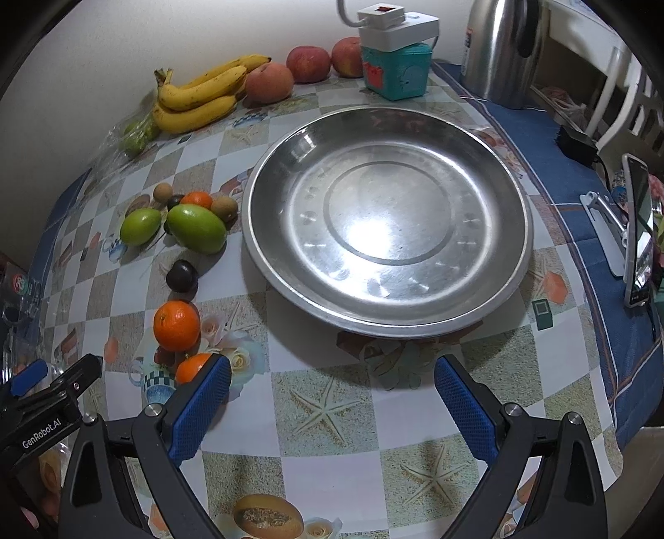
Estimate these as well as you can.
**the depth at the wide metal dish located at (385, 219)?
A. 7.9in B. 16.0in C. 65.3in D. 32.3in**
A. 7.9in

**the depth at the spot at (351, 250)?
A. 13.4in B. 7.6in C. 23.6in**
B. 7.6in

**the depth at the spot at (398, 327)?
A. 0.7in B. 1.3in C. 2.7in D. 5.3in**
D. 5.3in

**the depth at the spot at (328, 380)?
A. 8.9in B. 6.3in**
B. 6.3in

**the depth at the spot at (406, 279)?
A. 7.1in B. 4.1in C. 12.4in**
A. 7.1in

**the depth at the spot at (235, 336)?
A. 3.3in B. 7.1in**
B. 7.1in

